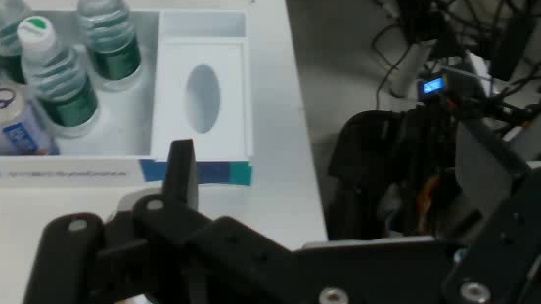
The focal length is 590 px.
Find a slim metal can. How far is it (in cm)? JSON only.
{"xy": [9, 121], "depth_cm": 57.3}
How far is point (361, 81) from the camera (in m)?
1.717
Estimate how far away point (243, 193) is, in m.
0.683
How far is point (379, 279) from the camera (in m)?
0.107
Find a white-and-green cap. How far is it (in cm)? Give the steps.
Pixel: (35, 31)
Edge pixels: (30, 16), (42, 51)
Span in pixels = √((42 - 30)² + (51 - 16)²) = 37 px
Physical span ≈ 3.5 cm
Depth = focal length × physical span / span in pixels = 590 × 3.5 / 37 = 55.8 cm
